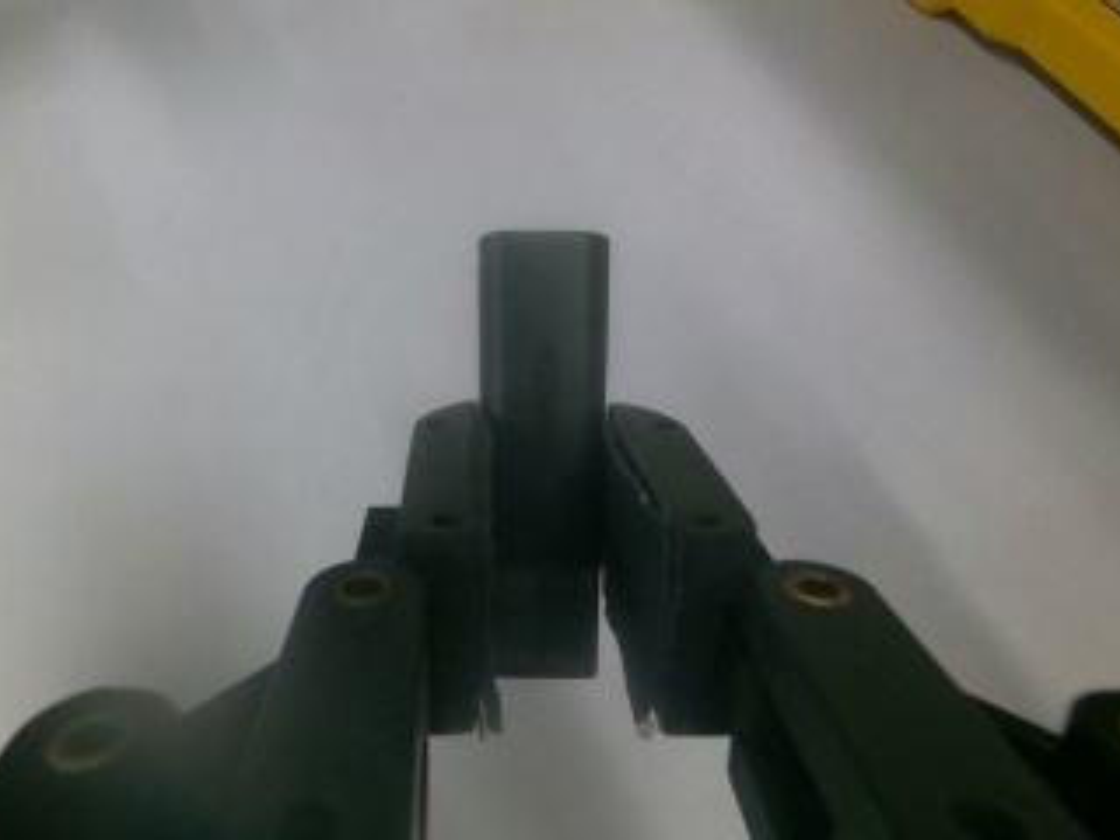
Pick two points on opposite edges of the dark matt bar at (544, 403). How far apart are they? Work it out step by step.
Physical size: about 5.3 cm
Opposite edges: (544, 232), (544, 673)
Size in pixels = 673 - 232 = 441 px
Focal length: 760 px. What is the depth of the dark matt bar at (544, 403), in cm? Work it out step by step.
Distance = focal length * physical size / size in pixels = 760 * 5.3 / 441 = 9.1 cm
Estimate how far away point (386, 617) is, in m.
0.06
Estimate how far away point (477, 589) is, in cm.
6.9
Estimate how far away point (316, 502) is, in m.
0.19
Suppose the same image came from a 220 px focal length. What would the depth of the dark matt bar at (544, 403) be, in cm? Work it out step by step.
Distance = focal length * physical size / size in pixels = 220 * 5.3 / 441 = 2.6 cm
